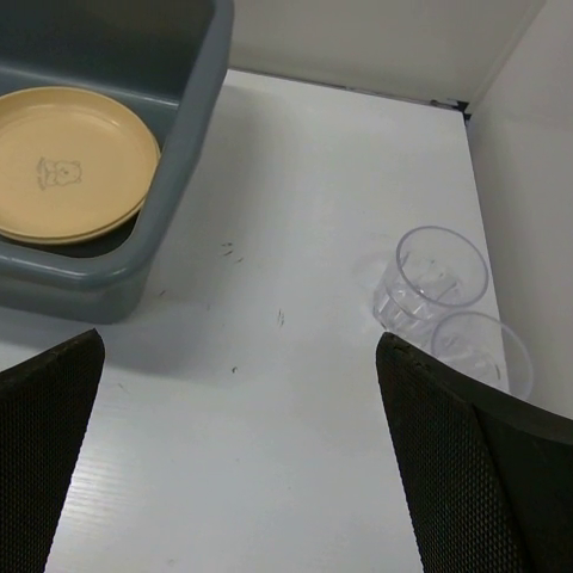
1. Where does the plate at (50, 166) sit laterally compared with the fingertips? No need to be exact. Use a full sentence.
The arm's lateral step to align the jaws with the plate at (50, 166) is 21 centimeters left.
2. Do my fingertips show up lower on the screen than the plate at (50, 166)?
Yes.
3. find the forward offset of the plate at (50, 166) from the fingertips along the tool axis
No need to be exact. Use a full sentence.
Moving straight along its axis, the tool tip reaches the level of the plate at (50, 166) after 32 centimeters.
